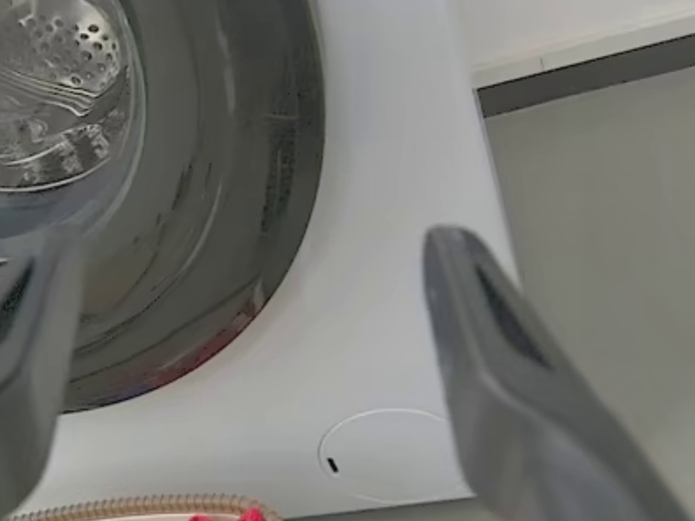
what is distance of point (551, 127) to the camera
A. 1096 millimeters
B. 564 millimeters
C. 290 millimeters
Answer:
A
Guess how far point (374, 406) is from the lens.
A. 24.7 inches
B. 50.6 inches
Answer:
A
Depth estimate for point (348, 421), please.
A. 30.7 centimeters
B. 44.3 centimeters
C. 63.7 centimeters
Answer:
C
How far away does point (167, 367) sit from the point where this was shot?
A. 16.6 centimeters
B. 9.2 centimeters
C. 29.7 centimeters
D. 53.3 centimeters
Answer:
D
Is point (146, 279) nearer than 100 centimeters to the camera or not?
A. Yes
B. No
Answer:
A
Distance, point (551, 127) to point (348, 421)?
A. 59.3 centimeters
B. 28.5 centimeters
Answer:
A
